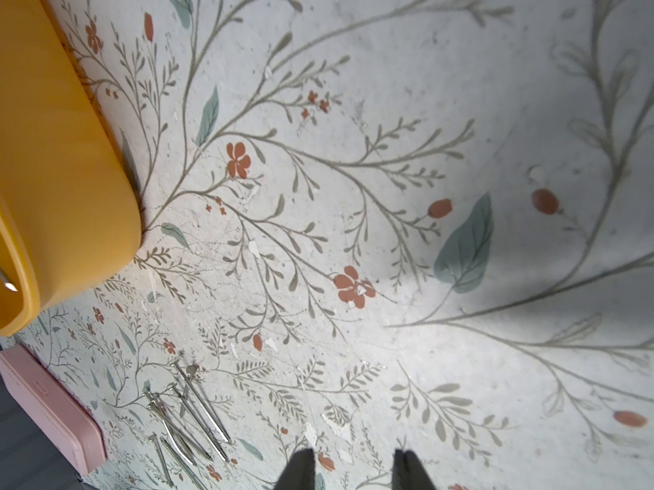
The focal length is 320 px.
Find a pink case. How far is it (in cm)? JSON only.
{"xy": [60, 418], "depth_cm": 41.0}
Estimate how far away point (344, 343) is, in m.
0.156
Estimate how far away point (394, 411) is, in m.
0.155
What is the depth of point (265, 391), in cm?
20.3
